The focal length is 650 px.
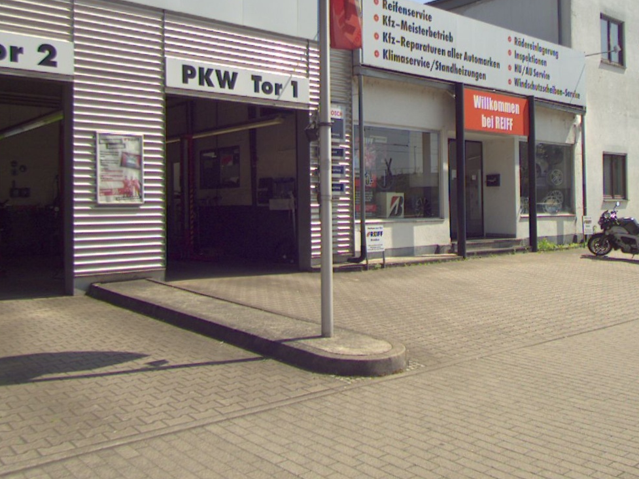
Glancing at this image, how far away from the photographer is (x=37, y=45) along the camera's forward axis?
29.4ft

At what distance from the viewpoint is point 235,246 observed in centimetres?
1630

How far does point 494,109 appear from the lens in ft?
50.6

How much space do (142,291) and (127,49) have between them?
3639 millimetres

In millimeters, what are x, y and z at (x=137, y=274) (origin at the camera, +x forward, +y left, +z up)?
(10111, 2807, -507)

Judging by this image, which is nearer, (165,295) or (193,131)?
(165,295)

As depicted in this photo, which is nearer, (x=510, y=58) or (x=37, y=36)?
(x=37, y=36)

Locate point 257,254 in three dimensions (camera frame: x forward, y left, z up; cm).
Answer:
(1546, 147, -33)

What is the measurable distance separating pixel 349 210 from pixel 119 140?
489 cm

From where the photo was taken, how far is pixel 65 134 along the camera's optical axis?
9614 millimetres

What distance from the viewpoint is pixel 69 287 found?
31.5 feet

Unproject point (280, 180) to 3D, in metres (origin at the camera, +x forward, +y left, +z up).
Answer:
(14.23, 0.85, 1.25)

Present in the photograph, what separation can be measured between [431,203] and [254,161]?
14.0 feet

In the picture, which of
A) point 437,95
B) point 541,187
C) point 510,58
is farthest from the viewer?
point 541,187

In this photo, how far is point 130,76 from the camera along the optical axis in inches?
391

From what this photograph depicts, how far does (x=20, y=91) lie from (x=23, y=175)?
2179mm

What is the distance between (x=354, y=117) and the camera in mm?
13055

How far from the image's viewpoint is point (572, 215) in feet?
61.2

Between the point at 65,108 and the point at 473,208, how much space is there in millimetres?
11815

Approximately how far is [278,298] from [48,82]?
4513 mm

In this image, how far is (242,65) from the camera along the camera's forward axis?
36.7ft

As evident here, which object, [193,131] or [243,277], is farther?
[193,131]

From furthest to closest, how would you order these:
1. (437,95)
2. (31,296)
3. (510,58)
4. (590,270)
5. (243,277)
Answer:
(510,58) > (437,95) > (590,270) > (243,277) > (31,296)
